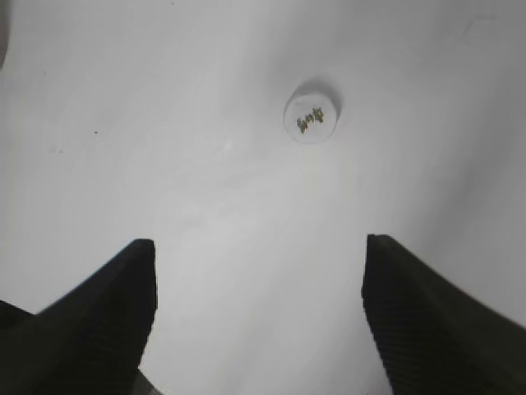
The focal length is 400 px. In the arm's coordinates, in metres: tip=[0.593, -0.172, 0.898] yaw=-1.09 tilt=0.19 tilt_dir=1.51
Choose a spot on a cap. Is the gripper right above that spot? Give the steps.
Cap: at (311, 120)
Going straight down, the gripper lands at: (290, 158)
Offset right in the image ≈ 0.011 m
Offset up in the image ≈ 0.026 m
Image right, in the arm's axes = (cos(yaw), sin(yaw)) = (cos(-1.09), sin(-1.09)) = (0.462, -0.887)
Image up, in the arm's axes = (-sin(yaw), cos(yaw)) = (0.887, 0.462)
Move = offset right × image right + offset up × image up = 0.011 × (0.462, -0.887) + 0.026 × (0.887, 0.462) = (0.028, 0.002) m
Target = tip + move = (0.593, -0.172) + (0.028, 0.002) = (0.621, -0.170) m
Length of the move = √(0.028² + 0.002²) = 0.028 m
Lined up (within 0.02 m)? 0.028 ≥ 0.02, so no
